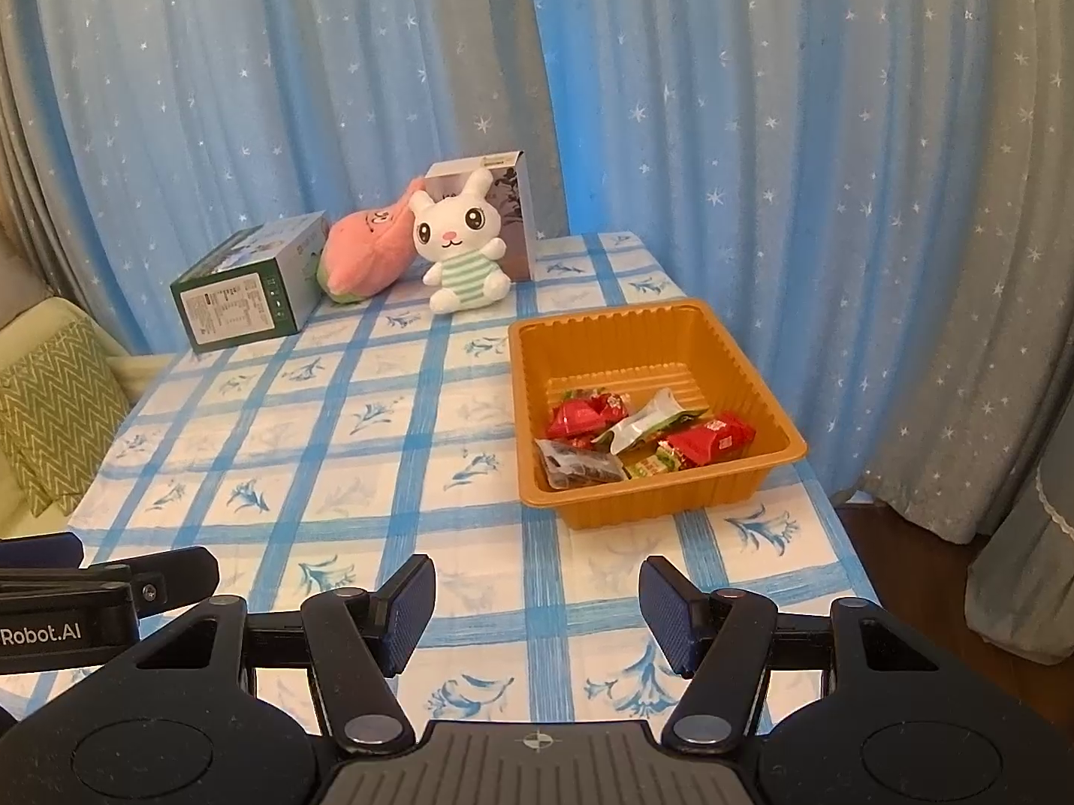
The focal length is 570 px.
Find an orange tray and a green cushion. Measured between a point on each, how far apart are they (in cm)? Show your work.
Orange tray: at (644, 349), depth: about 59.1 cm
Green cushion: at (56, 406), depth: about 100.2 cm
Gap in the image plane: about 128.4 cm
Depth gap = 100.2 - 59.1 = 41.1 cm
Straight-line distance = sqrt(gap in the image plane^2 + depth gap^2) = sqrt(128.4^2 + 41.1^2) = 134.8 cm
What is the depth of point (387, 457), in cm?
53.6
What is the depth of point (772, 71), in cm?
68.9
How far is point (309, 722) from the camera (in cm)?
31.2
